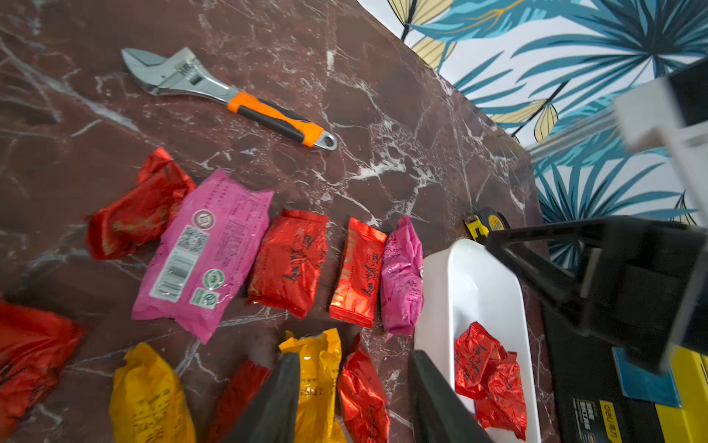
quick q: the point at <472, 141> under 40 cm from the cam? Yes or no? No.
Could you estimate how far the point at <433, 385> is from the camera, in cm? Approximately 7.4 cm.
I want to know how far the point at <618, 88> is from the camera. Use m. 0.574 m, roughly.
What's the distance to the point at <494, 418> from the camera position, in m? Its depth is about 0.310 m.
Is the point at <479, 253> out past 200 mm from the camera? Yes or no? Yes.
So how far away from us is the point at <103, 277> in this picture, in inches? Depth: 6.8 in.
